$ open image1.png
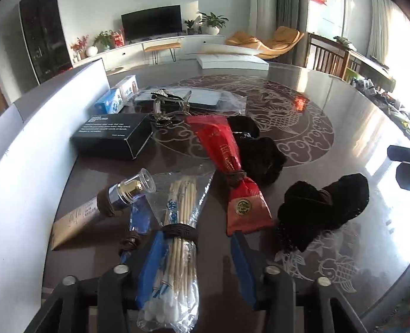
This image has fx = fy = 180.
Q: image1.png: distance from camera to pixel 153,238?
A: Around 0.095 m
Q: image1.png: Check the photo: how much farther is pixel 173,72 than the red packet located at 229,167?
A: Around 0.300 m
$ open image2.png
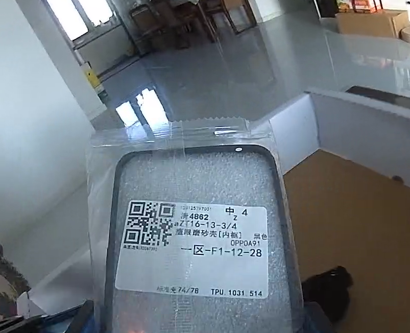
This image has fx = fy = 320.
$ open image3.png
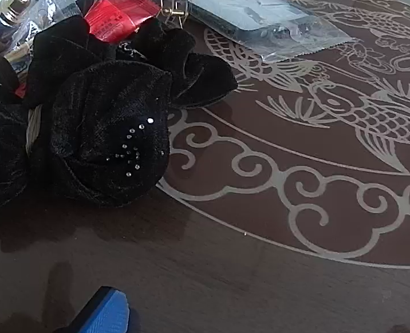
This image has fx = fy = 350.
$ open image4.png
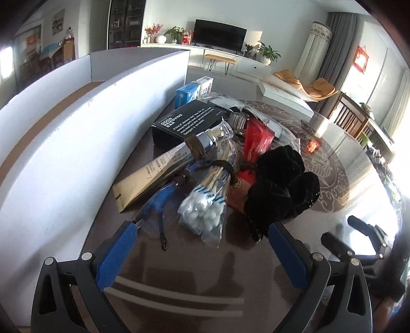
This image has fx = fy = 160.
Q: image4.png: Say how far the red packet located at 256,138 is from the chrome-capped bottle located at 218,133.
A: Around 0.059 m
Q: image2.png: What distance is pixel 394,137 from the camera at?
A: Around 0.341 m
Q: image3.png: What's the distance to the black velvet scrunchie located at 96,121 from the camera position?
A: Around 0.126 m
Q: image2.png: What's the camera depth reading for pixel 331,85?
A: Around 1.959 m
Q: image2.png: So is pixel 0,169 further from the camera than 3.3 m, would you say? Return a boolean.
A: False
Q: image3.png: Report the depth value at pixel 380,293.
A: Around 0.115 m
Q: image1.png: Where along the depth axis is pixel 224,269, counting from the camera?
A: Around 0.130 m
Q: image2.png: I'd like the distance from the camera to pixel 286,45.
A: Around 2.961 m
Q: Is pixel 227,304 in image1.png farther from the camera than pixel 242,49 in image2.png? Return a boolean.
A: False
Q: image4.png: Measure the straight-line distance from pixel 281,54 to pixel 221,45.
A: Around 1.127 m
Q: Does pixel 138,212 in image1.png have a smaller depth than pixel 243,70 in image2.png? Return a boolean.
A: True
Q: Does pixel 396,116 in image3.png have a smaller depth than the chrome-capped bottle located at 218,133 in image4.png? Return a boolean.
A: False
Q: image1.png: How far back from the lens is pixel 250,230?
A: Around 0.151 m
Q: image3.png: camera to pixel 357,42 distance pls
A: Around 0.243 m
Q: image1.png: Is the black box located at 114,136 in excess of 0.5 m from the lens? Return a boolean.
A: False
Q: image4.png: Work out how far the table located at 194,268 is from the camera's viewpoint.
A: Around 0.125 m
